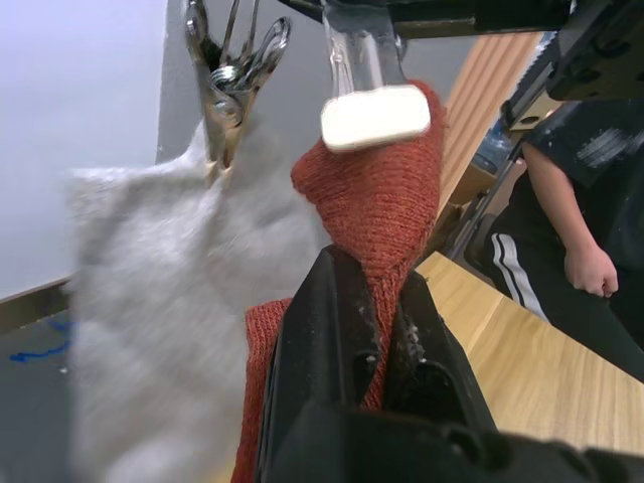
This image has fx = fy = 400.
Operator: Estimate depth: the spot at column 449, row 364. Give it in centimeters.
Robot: 6.3 cm
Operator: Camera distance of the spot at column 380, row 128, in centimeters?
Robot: 7.9 cm
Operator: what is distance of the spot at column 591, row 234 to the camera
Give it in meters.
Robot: 0.866 m
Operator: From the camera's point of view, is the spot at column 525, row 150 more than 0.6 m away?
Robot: yep
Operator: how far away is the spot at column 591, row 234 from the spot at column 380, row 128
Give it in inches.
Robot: 38.6 in
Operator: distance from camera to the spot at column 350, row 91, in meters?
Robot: 0.086 m
